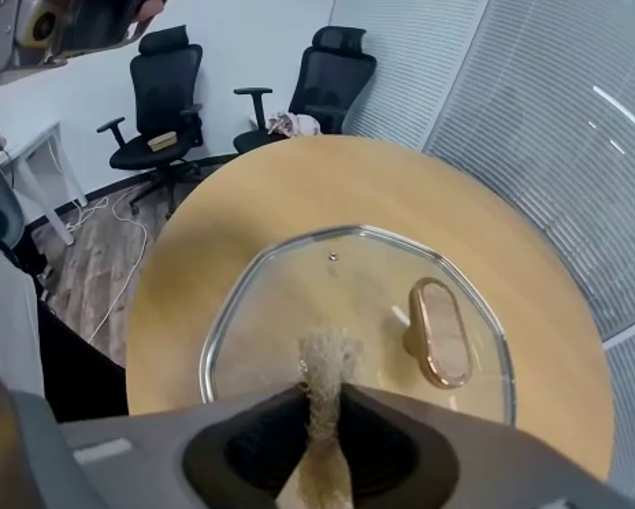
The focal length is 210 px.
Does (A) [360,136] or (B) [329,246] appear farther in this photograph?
(A) [360,136]

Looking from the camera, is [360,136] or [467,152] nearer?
[467,152]

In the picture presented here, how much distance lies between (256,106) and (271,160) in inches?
45.06

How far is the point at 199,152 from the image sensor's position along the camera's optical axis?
1619 mm

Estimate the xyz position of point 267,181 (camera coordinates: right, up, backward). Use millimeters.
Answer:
(-77, 114, -313)

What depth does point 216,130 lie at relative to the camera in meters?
1.56

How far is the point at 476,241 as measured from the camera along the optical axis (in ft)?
1.07

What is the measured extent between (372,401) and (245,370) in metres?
0.10

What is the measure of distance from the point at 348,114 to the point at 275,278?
1.48 meters

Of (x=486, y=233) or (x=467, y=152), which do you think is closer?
(x=486, y=233)

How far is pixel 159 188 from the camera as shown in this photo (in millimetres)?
1405

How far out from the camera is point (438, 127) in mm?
787

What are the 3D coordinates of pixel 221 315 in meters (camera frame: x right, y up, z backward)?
(-0.078, -0.047, -0.153)

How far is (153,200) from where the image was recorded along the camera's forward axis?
1355 millimetres

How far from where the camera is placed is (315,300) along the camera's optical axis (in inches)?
7.26

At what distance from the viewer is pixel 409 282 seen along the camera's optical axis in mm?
220

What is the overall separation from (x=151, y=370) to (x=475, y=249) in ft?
1.49
